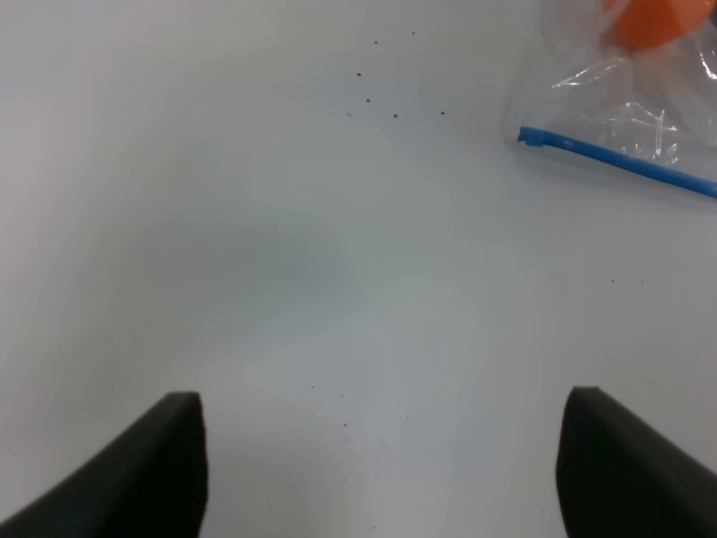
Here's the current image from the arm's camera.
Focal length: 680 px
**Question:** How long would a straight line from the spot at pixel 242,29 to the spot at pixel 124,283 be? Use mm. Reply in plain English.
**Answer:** The distance from the spot at pixel 242,29 to the spot at pixel 124,283 is 199 millimeters.

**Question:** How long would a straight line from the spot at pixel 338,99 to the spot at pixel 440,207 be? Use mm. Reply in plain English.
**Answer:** The distance from the spot at pixel 338,99 to the spot at pixel 440,207 is 106 millimeters.

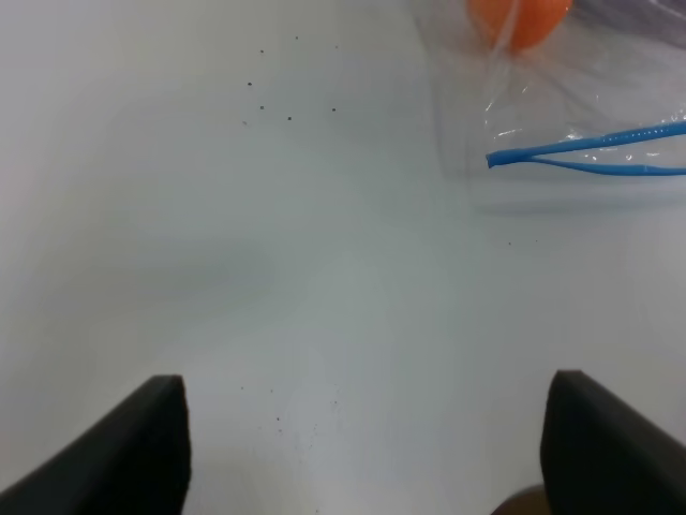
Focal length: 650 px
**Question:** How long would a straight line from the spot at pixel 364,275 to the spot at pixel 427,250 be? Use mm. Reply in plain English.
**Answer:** The distance from the spot at pixel 364,275 to the spot at pixel 427,250 is 48 millimeters.

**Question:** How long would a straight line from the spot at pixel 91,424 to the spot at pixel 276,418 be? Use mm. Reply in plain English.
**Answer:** The distance from the spot at pixel 91,424 to the spot at pixel 276,418 is 114 millimeters.

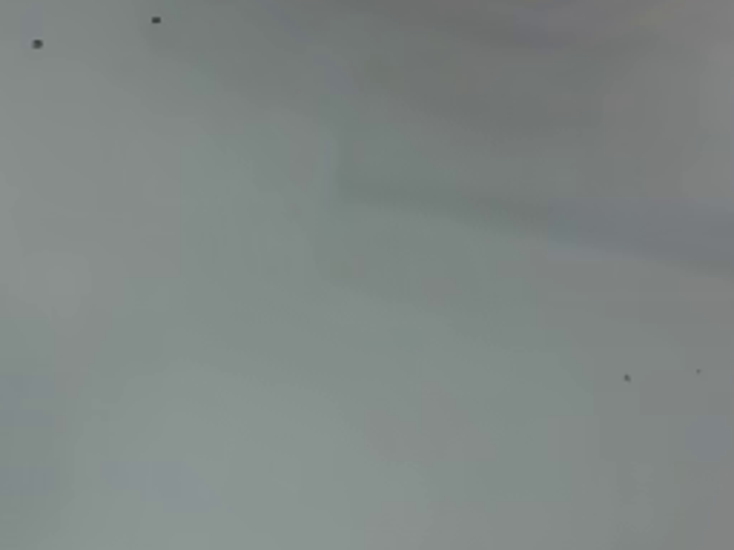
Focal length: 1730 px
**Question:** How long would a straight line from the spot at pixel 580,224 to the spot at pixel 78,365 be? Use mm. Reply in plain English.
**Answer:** The distance from the spot at pixel 580,224 to the spot at pixel 78,365 is 144 millimeters.

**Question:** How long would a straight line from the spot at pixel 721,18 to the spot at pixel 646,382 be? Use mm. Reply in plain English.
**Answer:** The distance from the spot at pixel 721,18 to the spot at pixel 646,382 is 112 millimeters.

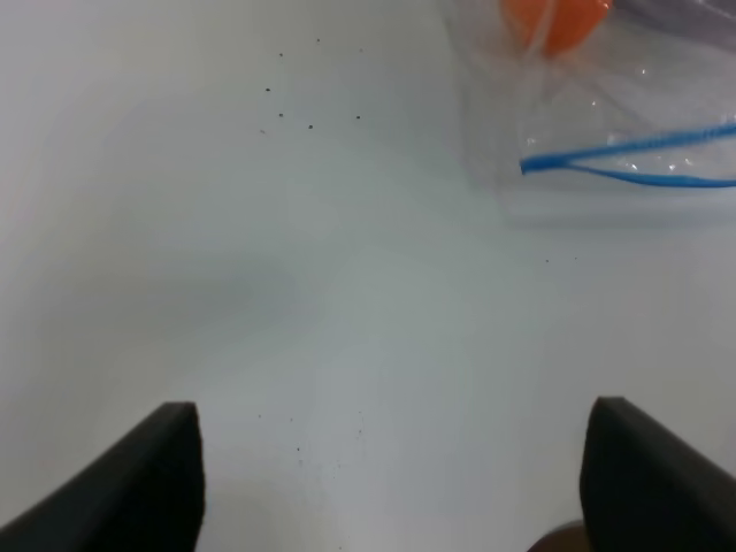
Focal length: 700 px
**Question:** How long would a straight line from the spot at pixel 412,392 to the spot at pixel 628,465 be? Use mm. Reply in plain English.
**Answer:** The distance from the spot at pixel 412,392 to the spot at pixel 628,465 is 332 millimeters.

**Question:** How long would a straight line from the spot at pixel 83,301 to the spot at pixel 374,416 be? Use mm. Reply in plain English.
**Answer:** The distance from the spot at pixel 83,301 to the spot at pixel 374,416 is 193 millimeters.

